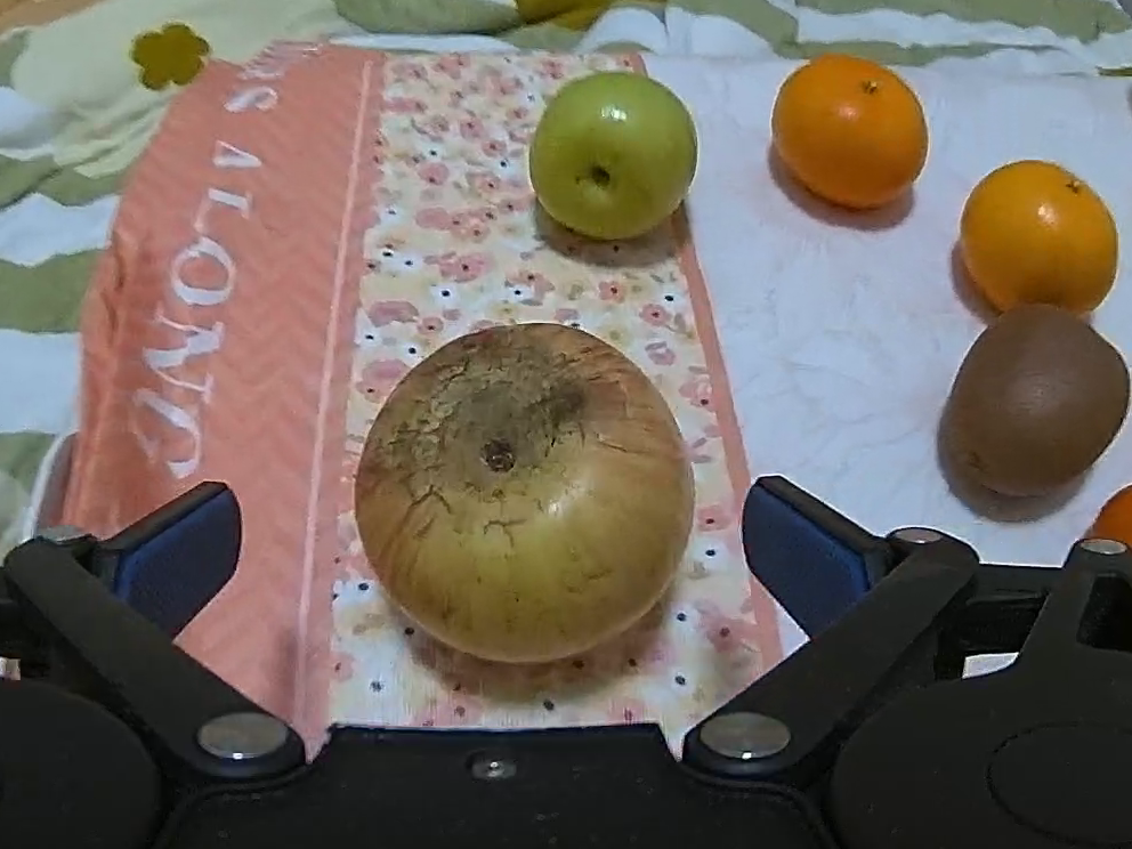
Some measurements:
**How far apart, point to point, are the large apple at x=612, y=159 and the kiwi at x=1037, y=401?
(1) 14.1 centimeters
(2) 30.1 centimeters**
1

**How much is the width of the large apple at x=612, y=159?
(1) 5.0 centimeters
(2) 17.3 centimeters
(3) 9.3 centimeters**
1

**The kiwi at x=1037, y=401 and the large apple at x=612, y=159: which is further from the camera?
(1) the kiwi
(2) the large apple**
2

